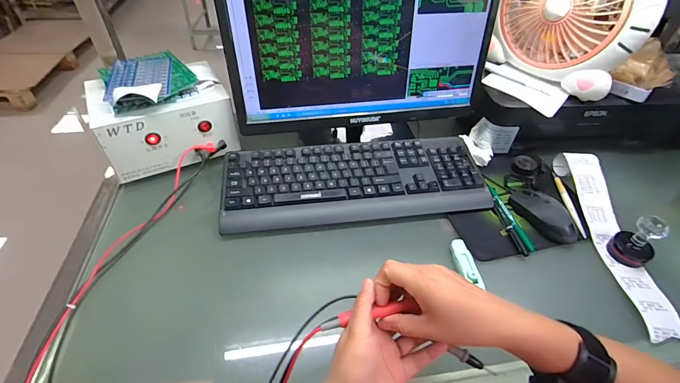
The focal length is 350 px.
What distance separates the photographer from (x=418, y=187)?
0.578m

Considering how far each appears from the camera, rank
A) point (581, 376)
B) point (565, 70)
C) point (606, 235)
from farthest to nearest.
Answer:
point (565, 70) → point (606, 235) → point (581, 376)

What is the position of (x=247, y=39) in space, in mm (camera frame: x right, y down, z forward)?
(-139, -230, 526)

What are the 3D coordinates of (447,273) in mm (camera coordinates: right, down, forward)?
(104, 78, 336)

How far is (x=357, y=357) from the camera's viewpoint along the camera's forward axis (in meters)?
0.307

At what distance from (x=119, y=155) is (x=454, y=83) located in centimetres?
58.4

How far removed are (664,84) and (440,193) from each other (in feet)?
1.445

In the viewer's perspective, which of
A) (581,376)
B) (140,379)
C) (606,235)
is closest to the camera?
(581,376)

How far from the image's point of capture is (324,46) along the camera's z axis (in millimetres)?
553

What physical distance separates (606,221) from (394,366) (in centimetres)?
44.8

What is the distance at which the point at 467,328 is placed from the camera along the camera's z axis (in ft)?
1.029

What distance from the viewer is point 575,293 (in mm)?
497

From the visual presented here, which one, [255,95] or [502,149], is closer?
[255,95]

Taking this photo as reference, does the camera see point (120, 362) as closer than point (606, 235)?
Yes

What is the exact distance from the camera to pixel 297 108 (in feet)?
1.977

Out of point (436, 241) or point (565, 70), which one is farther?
point (565, 70)

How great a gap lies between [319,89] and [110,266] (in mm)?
645

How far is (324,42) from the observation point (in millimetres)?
550

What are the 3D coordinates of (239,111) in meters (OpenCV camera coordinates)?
(-0.168, -0.136, 0.589)

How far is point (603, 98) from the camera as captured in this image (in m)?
0.599

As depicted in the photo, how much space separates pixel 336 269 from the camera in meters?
0.503

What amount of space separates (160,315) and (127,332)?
39 millimetres

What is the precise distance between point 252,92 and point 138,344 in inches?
15.37
